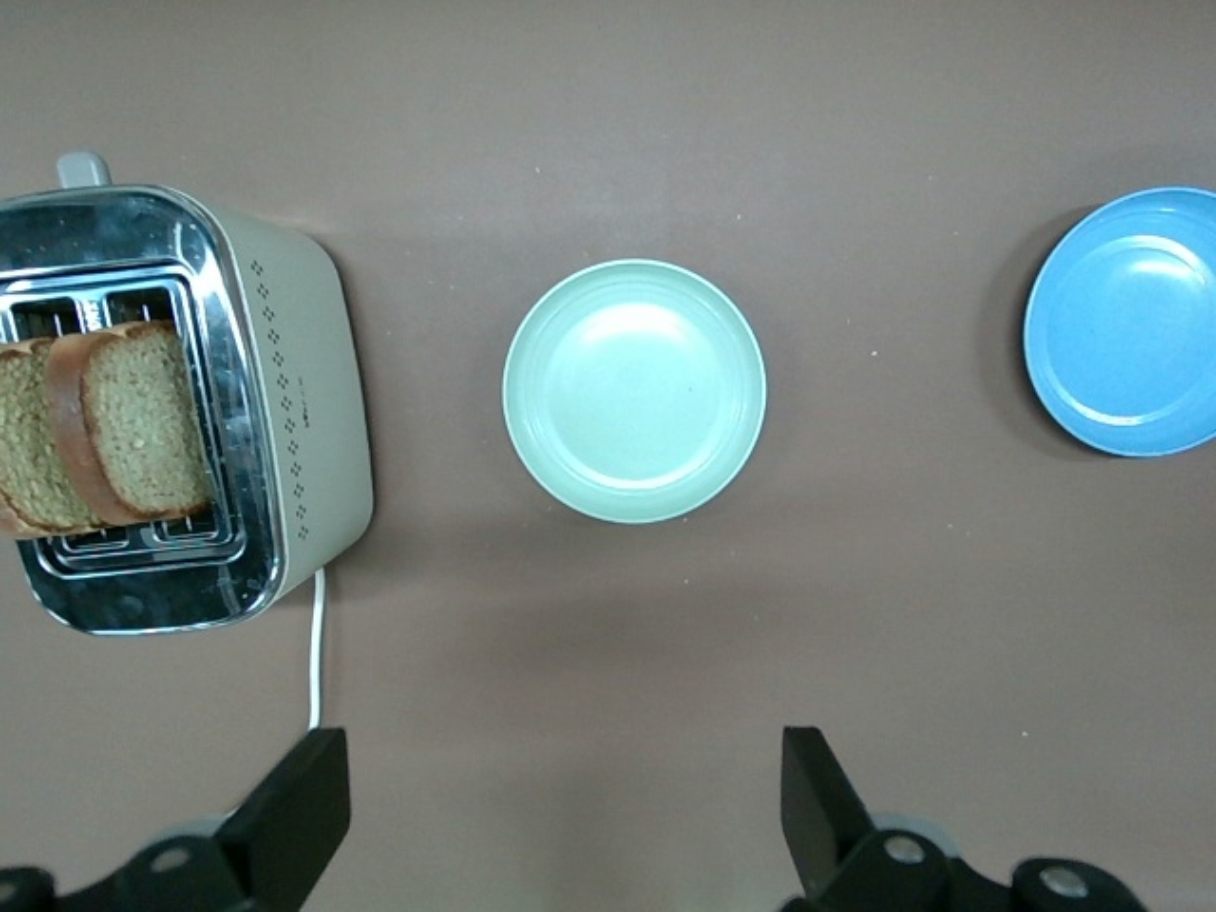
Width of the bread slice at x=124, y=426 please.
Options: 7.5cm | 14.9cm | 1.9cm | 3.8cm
7.5cm
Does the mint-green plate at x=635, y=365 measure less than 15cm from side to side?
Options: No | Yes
No
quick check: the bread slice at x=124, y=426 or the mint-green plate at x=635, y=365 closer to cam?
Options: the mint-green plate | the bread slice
the bread slice
